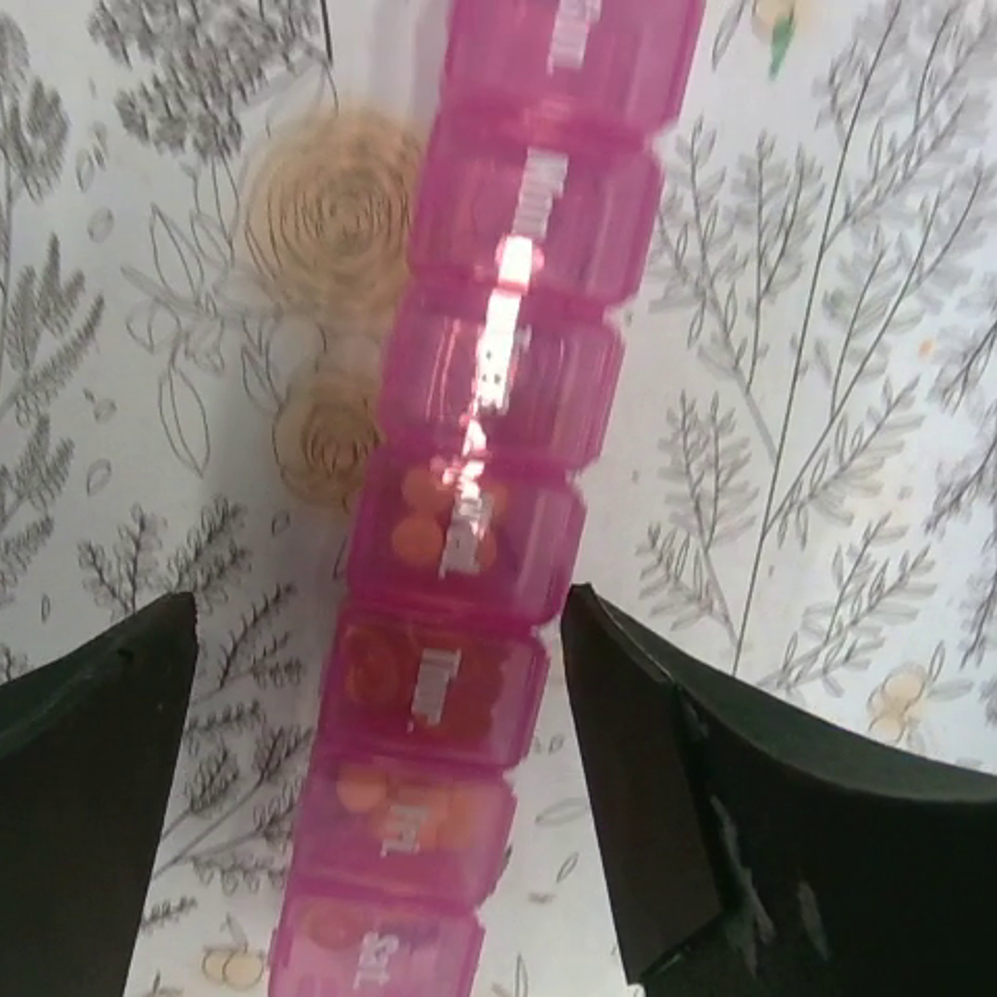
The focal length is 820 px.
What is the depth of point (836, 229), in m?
0.158
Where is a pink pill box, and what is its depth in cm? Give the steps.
Location: (499, 374)
Edge pixels: (388, 351), (612, 399)
Apparent size = sqrt((612 - 388)**2 + (399 - 351)**2) = 229 px
Real size ~ 4.0 cm
Depth = focal length * real size / apparent size = 820 * 4.0 / 229 = 14.3 cm
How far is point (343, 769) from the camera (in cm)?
14.6
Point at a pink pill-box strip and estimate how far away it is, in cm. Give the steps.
Location: (541, 185)
Edge pixels: (368, 475), (585, 517)
Apparent size = sqrt((585 - 368)**2 + (517 - 475)**2) = 221 px
Real size ~ 3.9 cm
Depth = focal length * real size / apparent size = 820 * 3.9 / 221 = 14.5 cm
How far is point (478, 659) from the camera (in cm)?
14.4
